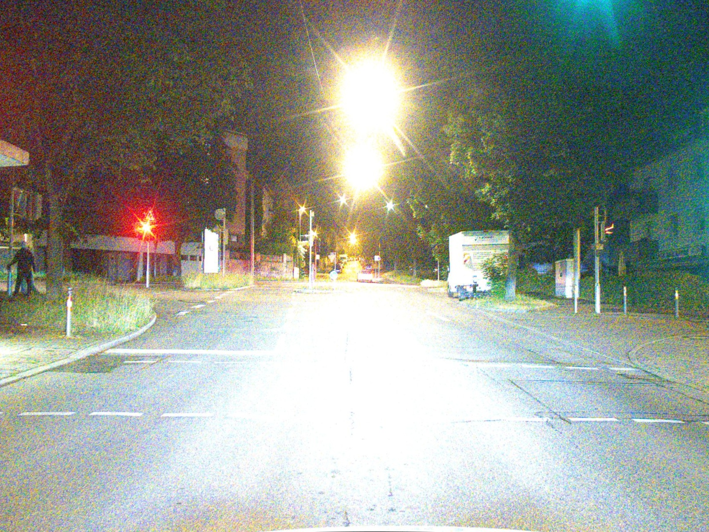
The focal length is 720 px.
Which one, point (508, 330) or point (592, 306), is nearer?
point (508, 330)

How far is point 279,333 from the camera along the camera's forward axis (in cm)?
1620

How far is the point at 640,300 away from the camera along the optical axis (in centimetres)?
2766

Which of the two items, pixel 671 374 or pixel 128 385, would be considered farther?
pixel 671 374

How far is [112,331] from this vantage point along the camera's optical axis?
14.7 m

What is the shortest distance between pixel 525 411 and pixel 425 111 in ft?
123

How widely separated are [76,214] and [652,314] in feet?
107

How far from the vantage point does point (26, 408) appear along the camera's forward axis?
7.72 meters

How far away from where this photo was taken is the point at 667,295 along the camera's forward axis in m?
27.0

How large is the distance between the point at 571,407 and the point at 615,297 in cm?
2232

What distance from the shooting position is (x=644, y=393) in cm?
904

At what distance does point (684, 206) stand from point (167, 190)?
3240 centimetres

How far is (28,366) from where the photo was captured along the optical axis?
10.4 meters

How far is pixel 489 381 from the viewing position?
973 centimetres

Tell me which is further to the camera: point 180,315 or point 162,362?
point 180,315

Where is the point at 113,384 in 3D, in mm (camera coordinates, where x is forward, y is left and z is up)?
(9333, 3108, -1451)

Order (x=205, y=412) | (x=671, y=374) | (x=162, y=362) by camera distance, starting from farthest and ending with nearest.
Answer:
(x=162, y=362) > (x=671, y=374) > (x=205, y=412)

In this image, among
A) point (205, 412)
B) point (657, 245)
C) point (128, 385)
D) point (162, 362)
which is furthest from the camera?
point (657, 245)

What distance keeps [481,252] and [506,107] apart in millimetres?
7149

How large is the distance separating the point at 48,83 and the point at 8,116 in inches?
211

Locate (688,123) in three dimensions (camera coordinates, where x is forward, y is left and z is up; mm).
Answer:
(43953, -20760, 8472)

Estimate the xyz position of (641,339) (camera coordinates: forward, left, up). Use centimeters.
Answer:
(1499, -607, -149)

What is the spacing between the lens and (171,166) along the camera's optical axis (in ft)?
163
